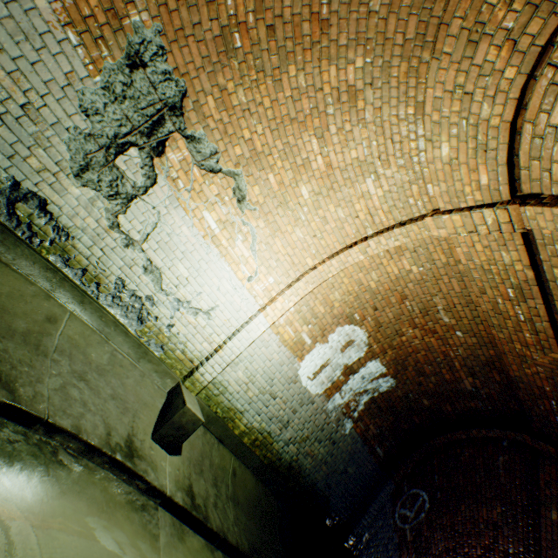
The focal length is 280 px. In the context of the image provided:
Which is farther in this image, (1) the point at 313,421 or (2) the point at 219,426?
(1) the point at 313,421

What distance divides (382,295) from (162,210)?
12.8ft

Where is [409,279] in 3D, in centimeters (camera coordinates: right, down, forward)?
(225, 1, 482)

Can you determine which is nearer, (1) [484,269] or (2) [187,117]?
(2) [187,117]

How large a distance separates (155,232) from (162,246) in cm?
21

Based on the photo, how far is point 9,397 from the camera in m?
2.05

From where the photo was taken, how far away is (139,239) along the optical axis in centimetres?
359

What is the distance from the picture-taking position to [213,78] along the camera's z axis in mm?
3188

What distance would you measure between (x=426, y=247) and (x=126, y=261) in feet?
14.2

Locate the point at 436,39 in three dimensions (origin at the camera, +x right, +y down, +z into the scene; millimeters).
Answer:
(1480, -2250, 2623)

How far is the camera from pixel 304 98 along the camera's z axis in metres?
3.52

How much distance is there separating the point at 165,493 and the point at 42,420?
1444 millimetres

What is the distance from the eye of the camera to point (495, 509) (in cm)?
645

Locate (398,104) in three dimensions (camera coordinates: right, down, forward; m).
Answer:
(1.41, -2.06, 3.29)

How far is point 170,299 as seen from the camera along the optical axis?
4016 millimetres

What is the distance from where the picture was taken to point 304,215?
4527mm

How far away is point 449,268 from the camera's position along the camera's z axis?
14.3 ft

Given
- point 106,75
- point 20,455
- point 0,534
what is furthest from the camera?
point 106,75

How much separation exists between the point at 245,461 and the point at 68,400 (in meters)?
3.22

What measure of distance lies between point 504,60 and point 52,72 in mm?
3859

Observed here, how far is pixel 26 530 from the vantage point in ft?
5.27

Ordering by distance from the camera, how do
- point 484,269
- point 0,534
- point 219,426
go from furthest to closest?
point 219,426, point 484,269, point 0,534
